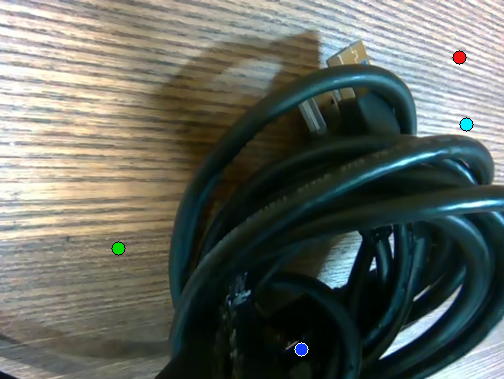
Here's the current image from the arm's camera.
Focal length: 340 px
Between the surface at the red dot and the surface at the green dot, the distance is 139 mm.
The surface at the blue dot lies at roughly 110 mm from the camera.
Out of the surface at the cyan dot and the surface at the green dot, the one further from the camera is the surface at the cyan dot.
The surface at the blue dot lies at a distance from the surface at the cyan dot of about 118 mm.
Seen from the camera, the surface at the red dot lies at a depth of 133 mm.
